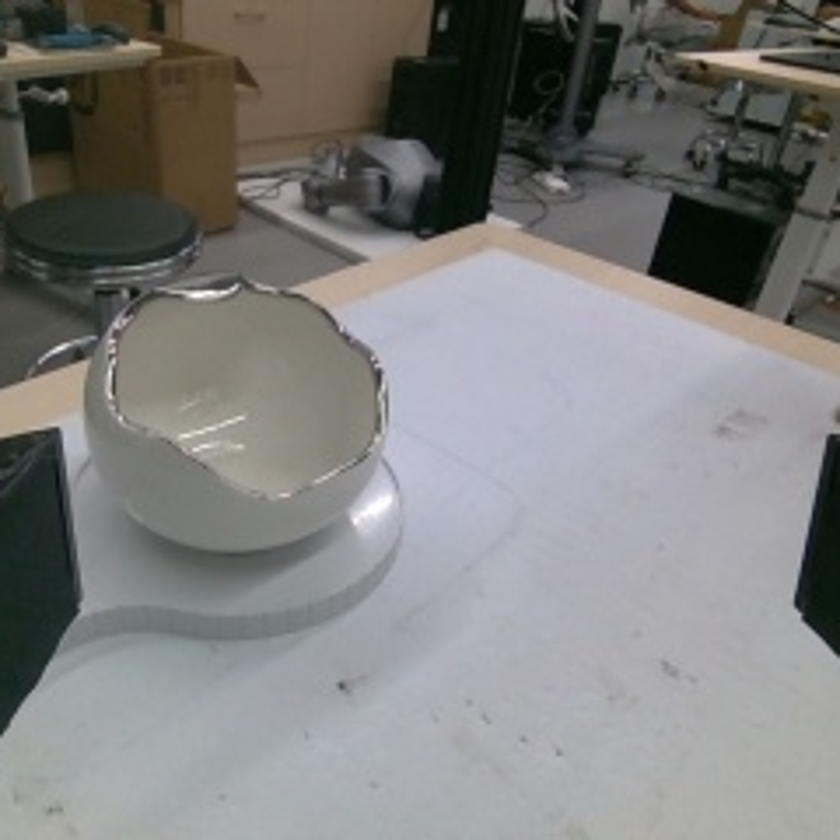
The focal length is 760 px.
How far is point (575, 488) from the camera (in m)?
0.440
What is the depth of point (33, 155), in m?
2.307
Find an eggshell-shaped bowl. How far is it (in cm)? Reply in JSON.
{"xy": [232, 397], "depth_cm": 38.0}
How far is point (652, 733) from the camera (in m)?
0.302
